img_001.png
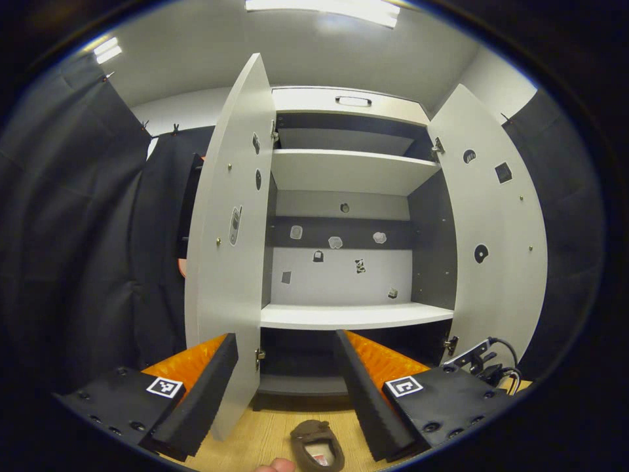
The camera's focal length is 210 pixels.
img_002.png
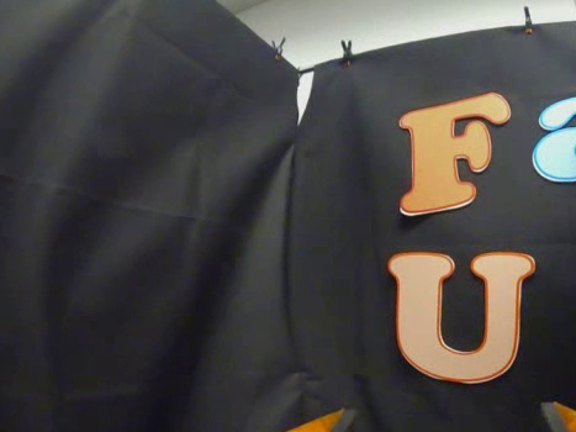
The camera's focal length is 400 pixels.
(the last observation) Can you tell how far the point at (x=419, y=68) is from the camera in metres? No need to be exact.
1.14
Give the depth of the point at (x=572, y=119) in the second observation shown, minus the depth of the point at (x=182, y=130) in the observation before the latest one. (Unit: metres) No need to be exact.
-0.37
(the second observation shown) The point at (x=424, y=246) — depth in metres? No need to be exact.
0.98
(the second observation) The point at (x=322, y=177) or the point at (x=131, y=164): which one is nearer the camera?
point at (x=131, y=164)
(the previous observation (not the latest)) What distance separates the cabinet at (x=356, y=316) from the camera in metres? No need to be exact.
0.55
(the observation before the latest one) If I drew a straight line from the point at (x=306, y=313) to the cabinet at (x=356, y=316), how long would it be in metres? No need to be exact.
0.15
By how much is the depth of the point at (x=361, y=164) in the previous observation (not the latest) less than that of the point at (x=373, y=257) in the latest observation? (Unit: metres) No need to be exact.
0.45
